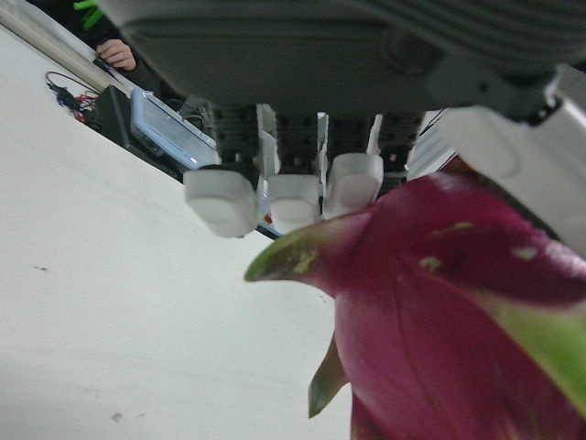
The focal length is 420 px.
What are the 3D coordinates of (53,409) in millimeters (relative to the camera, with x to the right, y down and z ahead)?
(-160, 127, 280)

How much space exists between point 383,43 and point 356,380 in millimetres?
80

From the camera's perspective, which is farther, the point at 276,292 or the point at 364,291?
the point at 276,292

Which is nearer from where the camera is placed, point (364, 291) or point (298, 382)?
point (364, 291)

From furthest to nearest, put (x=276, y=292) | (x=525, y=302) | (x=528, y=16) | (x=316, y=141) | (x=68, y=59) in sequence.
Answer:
(x=68, y=59)
(x=276, y=292)
(x=316, y=141)
(x=525, y=302)
(x=528, y=16)

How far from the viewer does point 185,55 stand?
0.268 ft

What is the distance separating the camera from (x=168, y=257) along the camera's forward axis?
0.53 meters

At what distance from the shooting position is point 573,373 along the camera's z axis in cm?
8.0

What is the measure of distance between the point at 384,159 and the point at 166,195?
0.55m

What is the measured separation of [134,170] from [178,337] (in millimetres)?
295

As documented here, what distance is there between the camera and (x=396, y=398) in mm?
100

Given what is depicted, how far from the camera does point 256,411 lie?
1.481 feet

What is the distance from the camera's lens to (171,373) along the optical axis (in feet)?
1.28

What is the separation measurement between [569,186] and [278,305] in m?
0.65

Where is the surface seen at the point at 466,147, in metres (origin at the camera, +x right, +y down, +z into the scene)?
(0.035, -0.014, 0.085)

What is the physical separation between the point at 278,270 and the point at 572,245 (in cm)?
6.7

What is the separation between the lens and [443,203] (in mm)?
102

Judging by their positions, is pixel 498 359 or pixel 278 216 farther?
pixel 278 216

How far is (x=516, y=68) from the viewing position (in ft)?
0.22

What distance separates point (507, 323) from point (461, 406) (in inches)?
0.79

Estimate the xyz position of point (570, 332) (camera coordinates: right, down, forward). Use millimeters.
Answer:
(53, 22, 81)

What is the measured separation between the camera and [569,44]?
0.06m

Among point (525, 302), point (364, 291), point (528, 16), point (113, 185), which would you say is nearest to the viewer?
point (528, 16)
